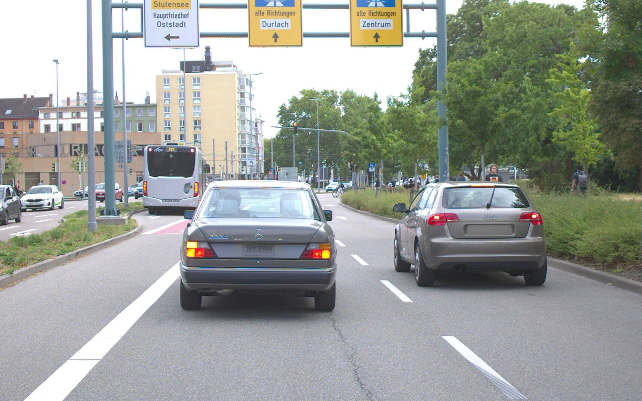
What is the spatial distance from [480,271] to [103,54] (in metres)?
18.6

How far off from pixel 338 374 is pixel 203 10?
28.5 metres

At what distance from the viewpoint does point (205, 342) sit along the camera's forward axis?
10.3 m

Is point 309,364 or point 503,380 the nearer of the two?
point 503,380

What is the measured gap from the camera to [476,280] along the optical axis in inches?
656

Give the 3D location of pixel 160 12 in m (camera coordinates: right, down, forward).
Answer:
(-4.96, -5.74, 35.94)

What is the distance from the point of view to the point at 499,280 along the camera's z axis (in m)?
16.6

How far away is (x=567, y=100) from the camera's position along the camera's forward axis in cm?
6289

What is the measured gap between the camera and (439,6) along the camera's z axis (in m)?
37.1

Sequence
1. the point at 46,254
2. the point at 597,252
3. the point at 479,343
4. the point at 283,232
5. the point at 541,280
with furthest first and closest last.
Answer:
the point at 46,254 > the point at 597,252 > the point at 541,280 > the point at 283,232 > the point at 479,343

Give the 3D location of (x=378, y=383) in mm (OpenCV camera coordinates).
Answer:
(432, 1356, 8377)

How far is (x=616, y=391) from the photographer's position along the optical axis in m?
8.13

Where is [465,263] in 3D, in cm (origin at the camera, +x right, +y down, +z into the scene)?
(185, 84, 1448)

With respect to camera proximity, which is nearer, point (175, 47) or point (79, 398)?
point (79, 398)

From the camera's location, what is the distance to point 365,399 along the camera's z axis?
7.80m

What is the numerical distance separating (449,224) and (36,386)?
760 centimetres

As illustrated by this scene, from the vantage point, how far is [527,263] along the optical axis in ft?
47.6

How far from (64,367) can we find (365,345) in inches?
107

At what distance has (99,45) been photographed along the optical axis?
101ft

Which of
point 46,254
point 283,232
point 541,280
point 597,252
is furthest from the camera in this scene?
point 46,254

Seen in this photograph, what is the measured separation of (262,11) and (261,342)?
26990 mm

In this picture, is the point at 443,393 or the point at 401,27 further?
the point at 401,27

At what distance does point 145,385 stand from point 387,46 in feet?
96.5
